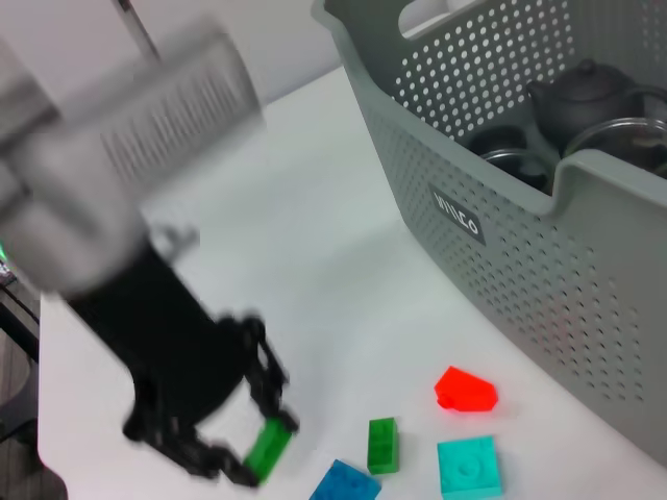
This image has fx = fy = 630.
depth to the bin at (490, 228)	32.7 cm
closest between the surface at (541, 100) and the surface at (446, 285)	the surface at (446, 285)
estimated depth of the surface at (143, 258)	27.8 cm
